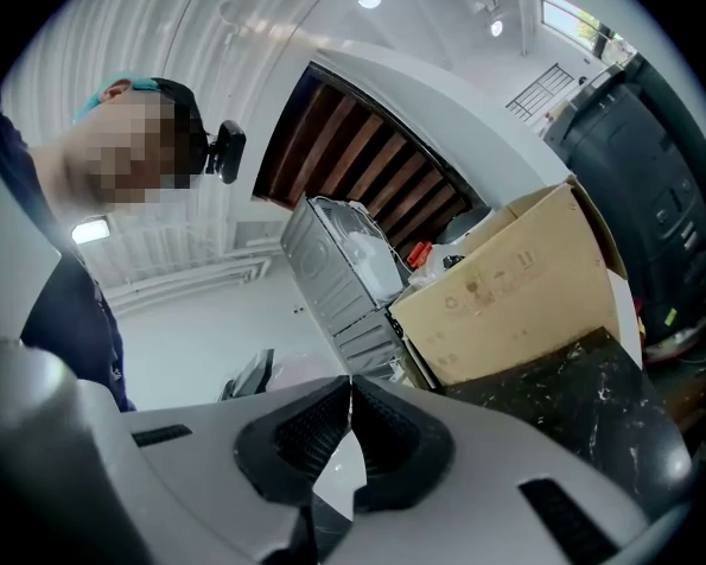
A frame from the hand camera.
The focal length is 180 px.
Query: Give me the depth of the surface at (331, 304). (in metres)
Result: 1.086 m.
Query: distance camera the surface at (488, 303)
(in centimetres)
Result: 32.7 cm.
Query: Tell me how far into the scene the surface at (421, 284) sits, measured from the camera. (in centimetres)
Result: 64.3 cm.
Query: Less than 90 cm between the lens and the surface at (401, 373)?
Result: Yes.
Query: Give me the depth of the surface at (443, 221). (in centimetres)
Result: 211.6 cm.
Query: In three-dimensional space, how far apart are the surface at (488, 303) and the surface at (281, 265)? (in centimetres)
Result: 298.1 cm.
